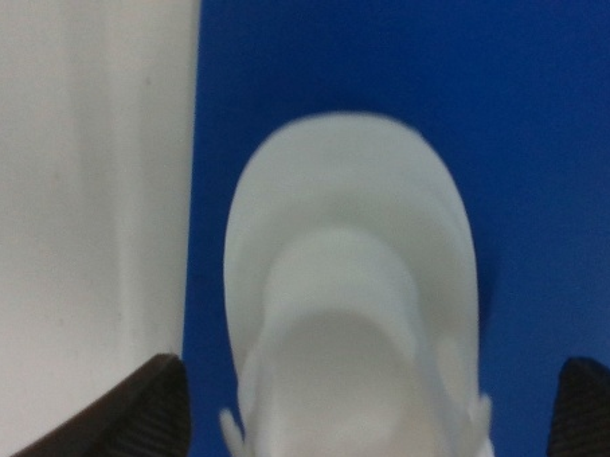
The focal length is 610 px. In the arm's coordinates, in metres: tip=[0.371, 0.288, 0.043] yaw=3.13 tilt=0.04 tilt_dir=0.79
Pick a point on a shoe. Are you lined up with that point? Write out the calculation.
Shoe: pixel (356, 309)
Where the gripper would land: (363, 366)
Error right in the picture ≈ -0.001 m
Error up in the picture ≈ 0.013 m
Picture right, in the arm's axes = (cos(yaw), sin(yaw)) = (cos(3.13), sin(3.13)) = (-1.000, 0.012)
Picture up, in the arm's axes = (-sin(yaw), cos(yaw)) = (-0.012, -1.000)
Move = error right * picture right + error up * picture up = -0.001 * (-1.000, 0.012) + 0.013 * (-0.012, -1.000) = (0.001, -0.013) m
Goal = tip + move = (0.371, 0.288) + (0.001, -0.013) = (0.372, 0.275) m
Length of the move = sqrt(0.001^2 + (-0.013)^2) = 0.013 m
Lined up (within 0.02 m)? 0.013 < 0.02, so yes
